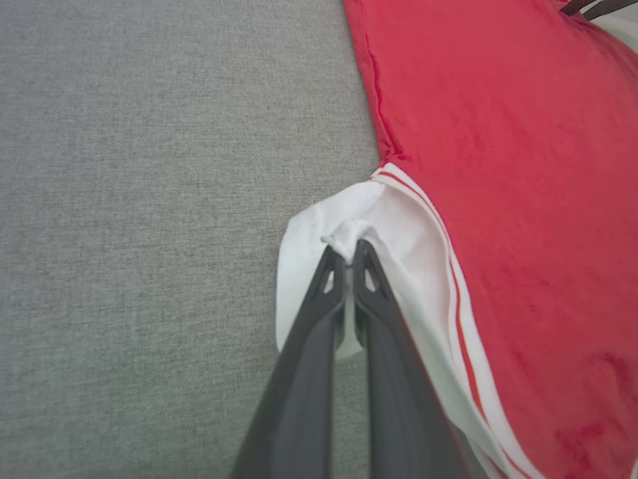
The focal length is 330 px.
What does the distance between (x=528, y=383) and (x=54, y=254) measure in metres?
0.205

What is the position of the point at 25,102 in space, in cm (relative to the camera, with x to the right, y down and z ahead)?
(-13.4, -6.2, 14.6)

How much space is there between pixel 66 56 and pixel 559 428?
29.4 cm

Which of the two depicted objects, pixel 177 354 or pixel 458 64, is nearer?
pixel 177 354

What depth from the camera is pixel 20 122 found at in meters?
0.142

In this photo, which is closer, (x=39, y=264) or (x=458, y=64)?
(x=39, y=264)

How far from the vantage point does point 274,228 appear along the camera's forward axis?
146mm

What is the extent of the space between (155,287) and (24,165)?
3.06 inches

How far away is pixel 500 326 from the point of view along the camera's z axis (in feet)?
0.494

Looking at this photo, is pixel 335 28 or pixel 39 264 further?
pixel 335 28

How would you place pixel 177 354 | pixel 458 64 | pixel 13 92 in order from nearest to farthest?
pixel 177 354 < pixel 13 92 < pixel 458 64

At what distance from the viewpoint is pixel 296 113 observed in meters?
0.173

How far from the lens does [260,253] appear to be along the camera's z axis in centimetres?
14.1

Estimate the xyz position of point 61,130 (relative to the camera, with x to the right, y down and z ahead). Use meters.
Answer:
(-0.114, -0.049, 0.144)

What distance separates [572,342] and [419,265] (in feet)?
0.295

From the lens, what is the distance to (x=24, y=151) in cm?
13.8

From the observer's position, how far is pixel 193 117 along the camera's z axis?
15.9 centimetres

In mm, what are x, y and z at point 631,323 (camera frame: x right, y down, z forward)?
(172, 47, 165)

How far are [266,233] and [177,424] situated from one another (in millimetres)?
77

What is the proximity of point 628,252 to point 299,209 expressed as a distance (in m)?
0.203

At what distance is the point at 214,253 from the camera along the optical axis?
0.137m

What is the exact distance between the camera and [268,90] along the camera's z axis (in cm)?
17.6

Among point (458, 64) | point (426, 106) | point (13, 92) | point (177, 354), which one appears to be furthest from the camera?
point (458, 64)
